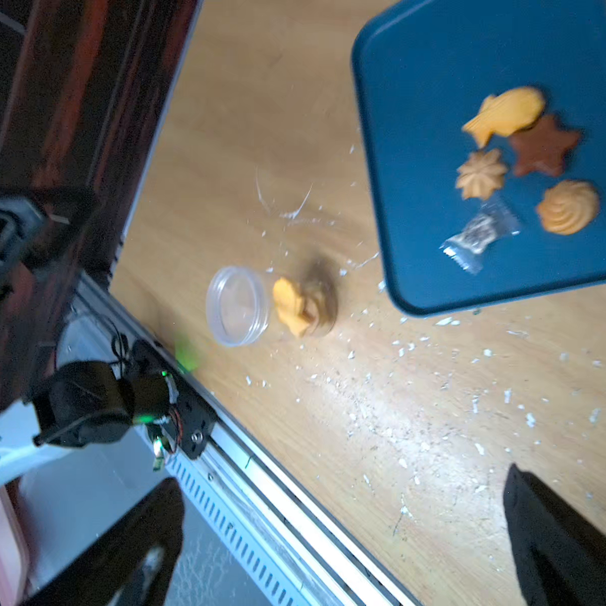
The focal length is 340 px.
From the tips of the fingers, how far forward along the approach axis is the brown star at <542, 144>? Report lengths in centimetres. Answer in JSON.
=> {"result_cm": 24.1}
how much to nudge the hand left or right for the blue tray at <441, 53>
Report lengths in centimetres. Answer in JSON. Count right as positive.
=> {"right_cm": 9.6}
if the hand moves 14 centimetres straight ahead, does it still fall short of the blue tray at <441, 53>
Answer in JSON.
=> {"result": true}
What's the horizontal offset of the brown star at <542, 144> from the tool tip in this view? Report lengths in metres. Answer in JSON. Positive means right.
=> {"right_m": 0.163}
